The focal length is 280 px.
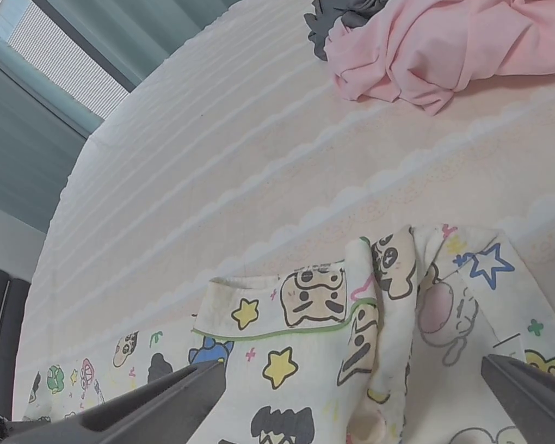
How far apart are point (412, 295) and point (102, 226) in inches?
22.02

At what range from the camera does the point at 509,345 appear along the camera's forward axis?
0.315 feet

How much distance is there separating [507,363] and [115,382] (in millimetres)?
349

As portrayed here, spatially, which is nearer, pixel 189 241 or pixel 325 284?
pixel 325 284

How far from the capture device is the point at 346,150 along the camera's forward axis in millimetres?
222

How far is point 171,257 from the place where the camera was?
0.994ft

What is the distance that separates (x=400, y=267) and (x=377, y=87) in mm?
175

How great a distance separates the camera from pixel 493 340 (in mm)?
104

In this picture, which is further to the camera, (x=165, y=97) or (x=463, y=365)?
(x=165, y=97)

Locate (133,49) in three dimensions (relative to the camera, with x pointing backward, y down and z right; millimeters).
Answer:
(-1272, -857, -775)

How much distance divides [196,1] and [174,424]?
1.568 m

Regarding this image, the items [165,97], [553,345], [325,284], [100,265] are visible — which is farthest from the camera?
[165,97]

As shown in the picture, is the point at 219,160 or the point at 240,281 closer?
the point at 240,281

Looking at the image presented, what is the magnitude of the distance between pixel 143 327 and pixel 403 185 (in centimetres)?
28.1

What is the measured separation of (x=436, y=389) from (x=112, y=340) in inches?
13.57

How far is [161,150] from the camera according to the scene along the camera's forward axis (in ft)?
1.589

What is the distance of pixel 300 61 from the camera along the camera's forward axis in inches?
13.87

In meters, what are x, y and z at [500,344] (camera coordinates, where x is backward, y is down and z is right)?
(-0.100, 0.060, 0.104)

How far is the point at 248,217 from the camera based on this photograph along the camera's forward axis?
0.253m

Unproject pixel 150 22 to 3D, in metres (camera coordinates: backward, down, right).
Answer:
(-1.184, -0.952, -0.665)

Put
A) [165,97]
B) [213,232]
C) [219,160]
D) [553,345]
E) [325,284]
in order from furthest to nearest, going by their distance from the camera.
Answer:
[165,97] > [219,160] > [213,232] > [325,284] > [553,345]

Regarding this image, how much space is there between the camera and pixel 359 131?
0.223 meters

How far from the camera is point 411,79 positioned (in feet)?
0.577
